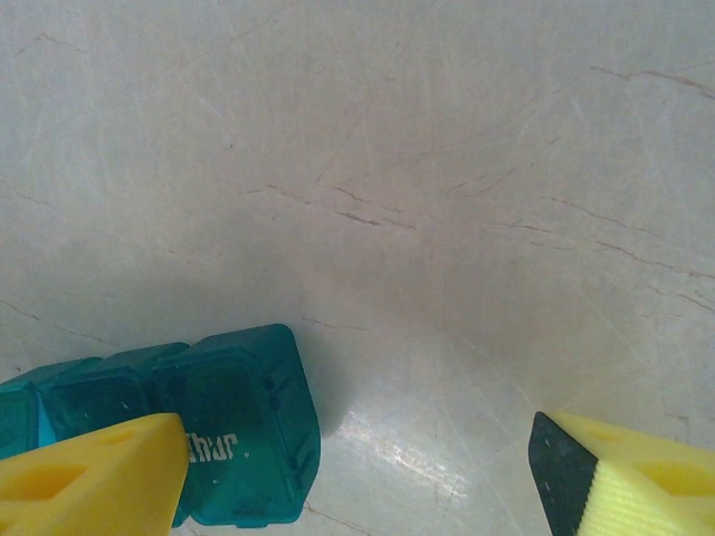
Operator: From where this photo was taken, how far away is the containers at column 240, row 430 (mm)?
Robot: 90 mm
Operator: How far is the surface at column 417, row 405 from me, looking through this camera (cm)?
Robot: 10.5 cm
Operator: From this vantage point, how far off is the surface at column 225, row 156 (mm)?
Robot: 103 mm
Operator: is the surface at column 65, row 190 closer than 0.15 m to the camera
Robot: yes
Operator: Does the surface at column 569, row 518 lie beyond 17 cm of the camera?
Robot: no
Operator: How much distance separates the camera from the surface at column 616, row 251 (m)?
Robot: 0.088 m
